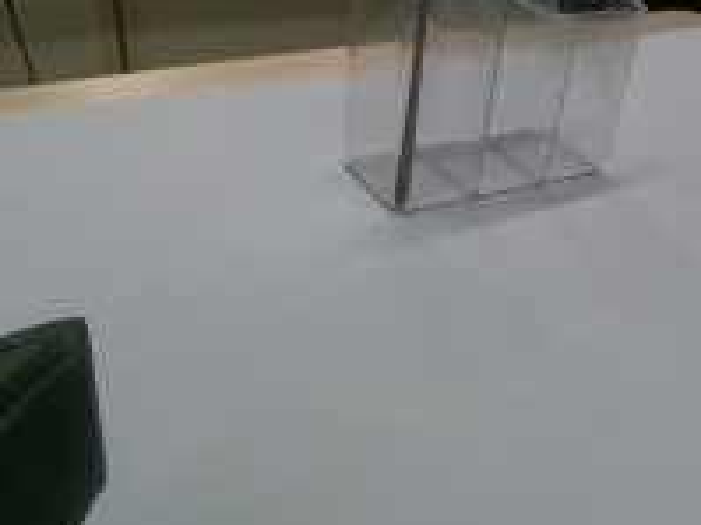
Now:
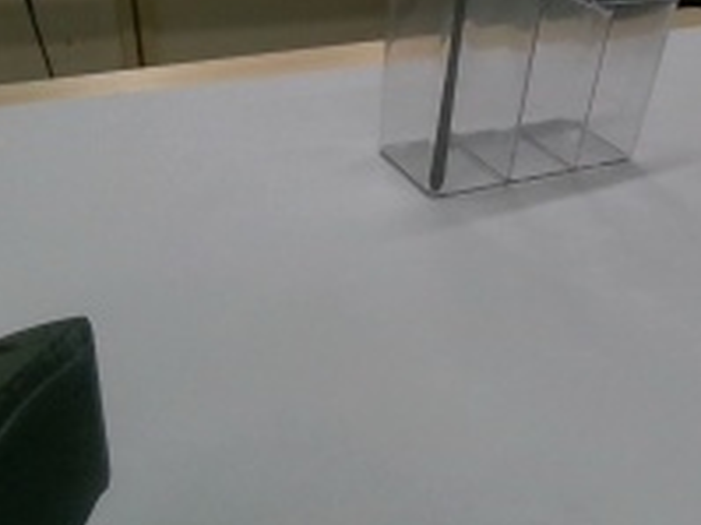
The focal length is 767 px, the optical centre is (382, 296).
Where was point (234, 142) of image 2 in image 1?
[199, 155]
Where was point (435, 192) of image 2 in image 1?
[399, 207]
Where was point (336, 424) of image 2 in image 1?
[288, 454]
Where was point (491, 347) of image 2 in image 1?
[451, 370]
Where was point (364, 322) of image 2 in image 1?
[322, 344]
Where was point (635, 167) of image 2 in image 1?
[605, 180]
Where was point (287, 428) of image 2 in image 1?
[237, 458]
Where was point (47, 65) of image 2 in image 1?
[28, 66]
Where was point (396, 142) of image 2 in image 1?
[361, 156]
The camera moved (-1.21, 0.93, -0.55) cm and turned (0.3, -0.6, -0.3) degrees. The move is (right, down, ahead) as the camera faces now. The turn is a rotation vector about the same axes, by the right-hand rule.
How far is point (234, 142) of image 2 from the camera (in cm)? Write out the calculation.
In image 1: (199, 155)
Lens distortion: small
Corrected for the turn = (199, 155) rotated by (-0.3, 0.6, 0.3) degrees = (208, 159)
Parallax in x = 208 - 234 = -26 px
Pixels from centre = 208 - 382 = -174 px
Depth = (focal length * move right - pixels from centre * move ahead) / parallax = (767 * (-1.21) - (-174) * (-0.55)) / (-26) = (-928.07 - 95.7) / (-26) = -1023.77 / (-26) = 39.4 cm
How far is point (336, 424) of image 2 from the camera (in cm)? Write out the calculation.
In image 1: (288, 454)
Lens distortion: small
Corrected for the turn = (288, 454) rotated by (-0.3, 0.6, 0.3) degrees = (295, 458)
Parallax in x = 295 - 336 = -41 px
Pixels from centre = 295 - 382 = -87 px
Depth = (focal length * move right - pixels from centre * move ahead) / parallax = (767 * (-1.21) - (-87) * (-0.55)) / (-41) = (-928.07 - 47.85) / (-41) = -975.92 / (-41) = 23.8 cm
